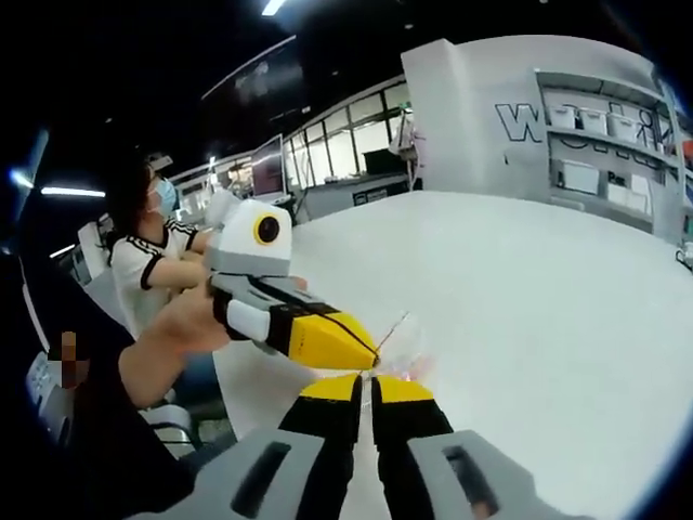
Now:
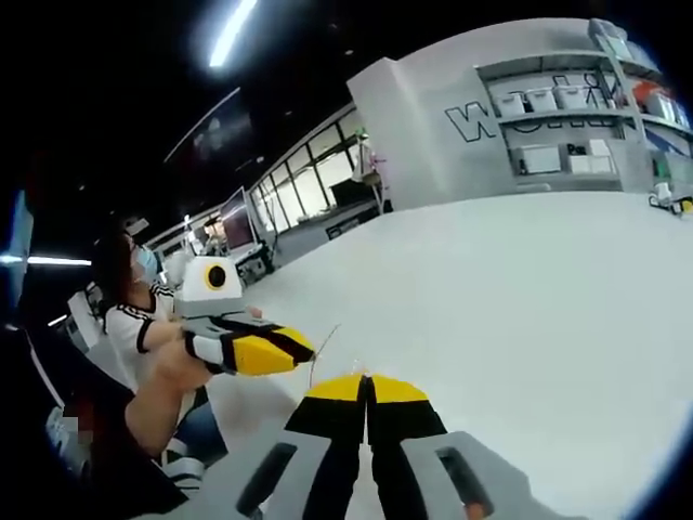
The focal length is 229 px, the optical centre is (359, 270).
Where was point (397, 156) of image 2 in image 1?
[438, 137]
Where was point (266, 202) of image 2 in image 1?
[296, 156]
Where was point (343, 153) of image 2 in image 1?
[383, 123]
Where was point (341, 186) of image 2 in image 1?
[375, 155]
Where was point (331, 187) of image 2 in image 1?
[364, 154]
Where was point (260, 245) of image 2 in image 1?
[288, 196]
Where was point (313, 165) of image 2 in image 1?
[350, 128]
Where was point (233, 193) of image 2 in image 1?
[266, 141]
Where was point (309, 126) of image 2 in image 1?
[353, 89]
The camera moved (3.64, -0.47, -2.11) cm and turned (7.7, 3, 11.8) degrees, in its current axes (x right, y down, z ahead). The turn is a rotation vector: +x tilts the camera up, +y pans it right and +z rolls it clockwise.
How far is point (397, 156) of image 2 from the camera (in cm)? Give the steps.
Same point in image 1: (438, 137)
Lens distortion: too large to triangulate
Depth by eye: about 255.3 cm
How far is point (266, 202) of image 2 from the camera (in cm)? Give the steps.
Same point in image 1: (296, 156)
Lens distortion: too large to triangulate
Depth by eye: about 544.0 cm
